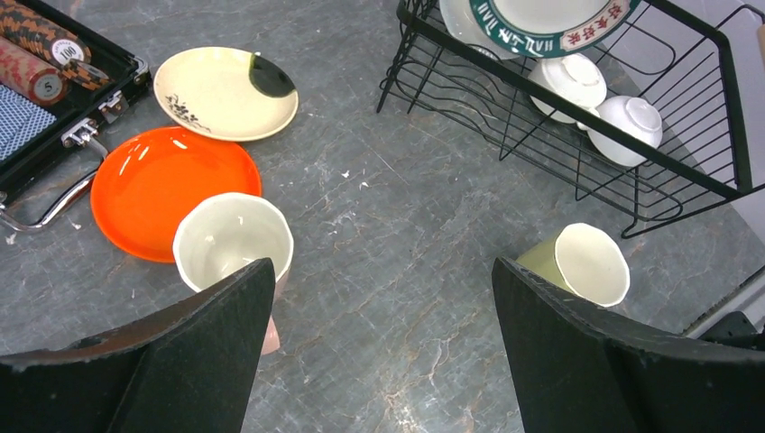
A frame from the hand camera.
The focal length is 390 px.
From the camera's view, relative to the white plate at (211, 99), the yellow-green mug is on the right.
Shifting the yellow-green mug at (577, 261) onto where the orange plate at (170, 167) is means going, along the camera's axes, 42 cm to the left, 10 cm up and 0 cm forward.
Sliding the orange plate at (170, 167) over to the white plate at (211, 99) would move it in the image in this vertical direction: up.
